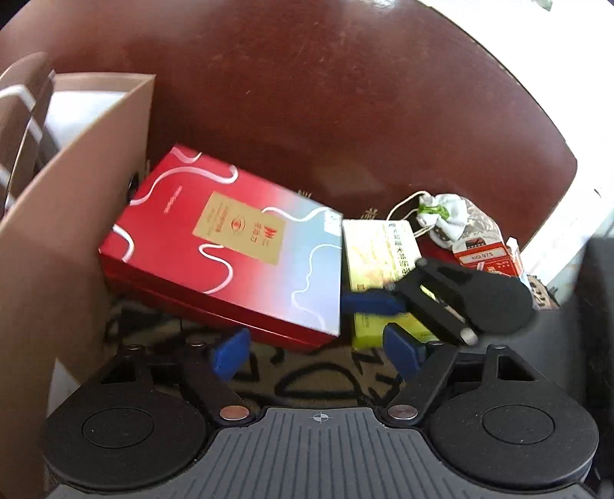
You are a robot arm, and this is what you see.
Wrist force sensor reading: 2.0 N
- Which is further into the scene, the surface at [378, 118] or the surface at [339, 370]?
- The surface at [378, 118].
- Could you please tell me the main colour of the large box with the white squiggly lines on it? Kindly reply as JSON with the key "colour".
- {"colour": "red"}
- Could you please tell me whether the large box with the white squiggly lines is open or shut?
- It is shut.
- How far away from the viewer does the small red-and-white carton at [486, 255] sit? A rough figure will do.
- 9 inches.
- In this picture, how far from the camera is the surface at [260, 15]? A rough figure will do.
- 6 inches.
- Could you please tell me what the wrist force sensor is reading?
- 2.0 N
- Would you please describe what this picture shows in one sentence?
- A black robotic gripper with blue fingertips is reaching towards a red box with white squiggly lines, with a yellow-green item and other small packages nearby and a dark brown curved panel behind them.
